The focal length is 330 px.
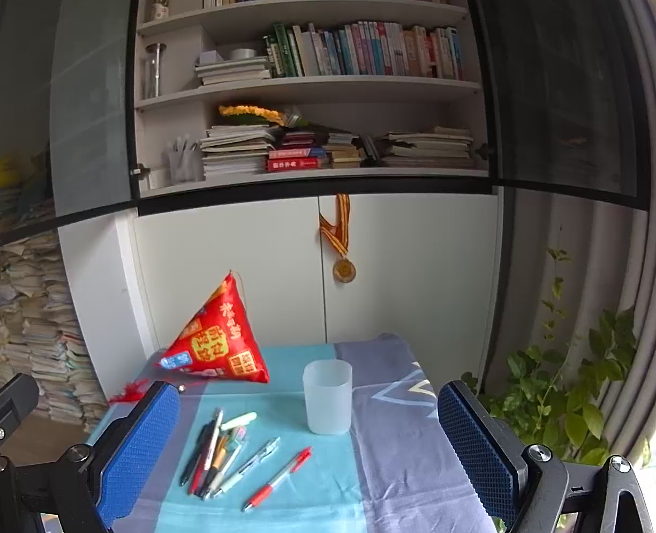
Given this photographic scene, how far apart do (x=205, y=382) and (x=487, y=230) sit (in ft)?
2.74

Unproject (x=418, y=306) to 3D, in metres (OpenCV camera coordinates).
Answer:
(0.264, 0.112, 0.930)

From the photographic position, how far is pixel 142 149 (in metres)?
0.82

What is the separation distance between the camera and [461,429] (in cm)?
8.9

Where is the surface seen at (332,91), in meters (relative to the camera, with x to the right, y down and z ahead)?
(0.020, -0.528, 0.898)

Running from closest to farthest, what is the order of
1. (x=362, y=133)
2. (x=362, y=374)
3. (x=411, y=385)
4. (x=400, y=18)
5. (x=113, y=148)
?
(x=411, y=385), (x=362, y=374), (x=113, y=148), (x=400, y=18), (x=362, y=133)

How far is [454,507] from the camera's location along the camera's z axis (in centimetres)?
29.4

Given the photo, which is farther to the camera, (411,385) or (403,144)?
(403,144)

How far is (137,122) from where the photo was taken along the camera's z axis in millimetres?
765

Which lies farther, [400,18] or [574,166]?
[400,18]

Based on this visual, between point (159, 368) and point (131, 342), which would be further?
point (131, 342)

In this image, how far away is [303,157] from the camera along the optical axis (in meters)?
0.82

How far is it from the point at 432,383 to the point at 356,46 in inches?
43.70

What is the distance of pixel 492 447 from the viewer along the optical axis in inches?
2.79

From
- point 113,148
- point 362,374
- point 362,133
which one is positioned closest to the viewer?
point 362,374

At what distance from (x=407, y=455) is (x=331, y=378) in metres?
0.16

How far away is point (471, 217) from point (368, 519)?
2.632 feet

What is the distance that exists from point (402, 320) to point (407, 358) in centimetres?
30.6

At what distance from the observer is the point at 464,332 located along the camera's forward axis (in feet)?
3.17

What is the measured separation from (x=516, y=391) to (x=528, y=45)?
839 millimetres

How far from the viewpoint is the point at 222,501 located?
31.6 cm

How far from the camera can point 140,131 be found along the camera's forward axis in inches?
31.09

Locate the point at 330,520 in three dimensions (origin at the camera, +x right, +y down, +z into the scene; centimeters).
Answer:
(0.7, 28.7, 29.4)
